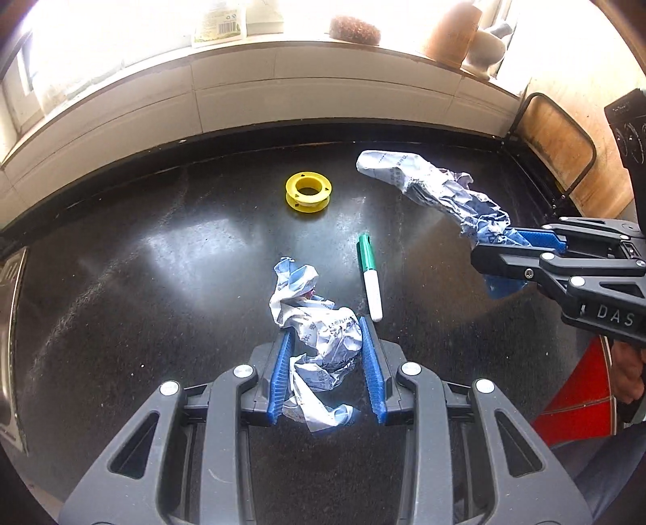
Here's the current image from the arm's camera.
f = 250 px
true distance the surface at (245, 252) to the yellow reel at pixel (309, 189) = 11.7 cm
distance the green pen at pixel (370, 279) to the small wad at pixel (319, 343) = 15.3 cm
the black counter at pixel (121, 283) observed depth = 22.0 cm
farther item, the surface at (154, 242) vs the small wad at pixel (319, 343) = the surface at (154, 242)
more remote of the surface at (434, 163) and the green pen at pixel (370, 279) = the surface at (434, 163)
